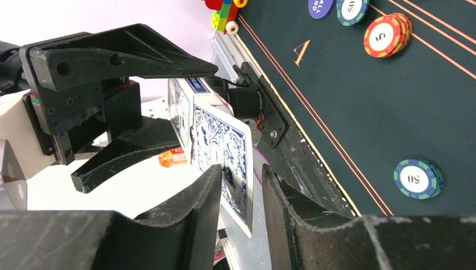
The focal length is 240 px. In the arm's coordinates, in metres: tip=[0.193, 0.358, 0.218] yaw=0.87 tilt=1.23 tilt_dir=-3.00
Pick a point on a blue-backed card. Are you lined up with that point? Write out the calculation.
Blue-backed card: pixel (222, 143)
Where the gripper would land if lowered straight down: (426, 153)
Gap right in the image ≈ -0.002 m
Gap up in the image ≈ 0.024 m
Image right, in the arm's axes = (cos(yaw), sin(yaw)) = (cos(0.87), sin(0.87)) = (0.645, 0.764)
Image up, in the arm's axes = (-sin(yaw), cos(yaw)) = (-0.764, 0.645)
Move = gap right · image right + gap up · image up = -0.002 · (0.645, 0.764) + 0.024 · (-0.764, 0.645) = (-0.020, 0.014) m
Target = tip + move = (0.193, 0.358) + (-0.020, 0.014) = (0.173, 0.372) m
Length of the move = √((-0.020)² + 0.014²) = 0.024 m
Lined up (within 0.02 m)? 0.024 ≥ 0.02, so no
